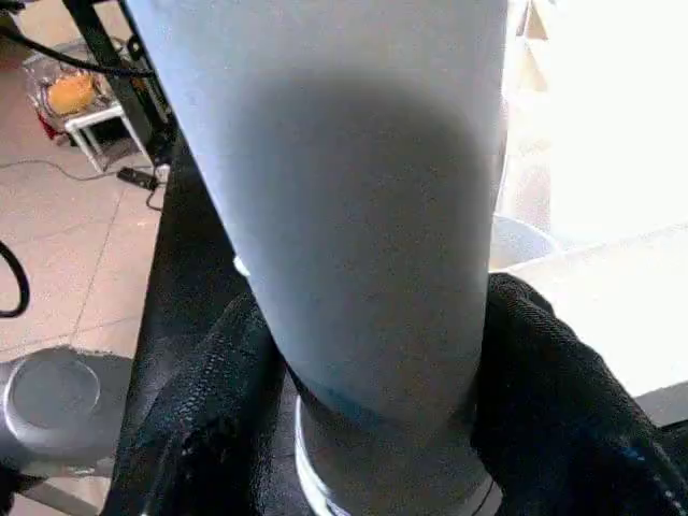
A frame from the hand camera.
The spot at column 285, row 481 lies at roughly 17 centimetres from the camera.
The camera depth at the leg at pixel column 356, row 192 is 5 centimetres.
The spot at column 380, row 468 and the leg at pixel column 356, row 192 sit about 6 centimetres from each other.
From where the picture was taken, the spot at column 215, row 227 is about 29 centimetres away.
Along the camera's viewing axis, the spot at column 388, row 464 is 9 centimetres out.
Measured in 3D, the distance from the spot at column 388, row 464 to the spot at column 215, row 227 is 24 centimetres.
Out of the spot at column 406, row 432 and the spot at column 328, row 133, the one further from the camera is the spot at column 406, row 432.
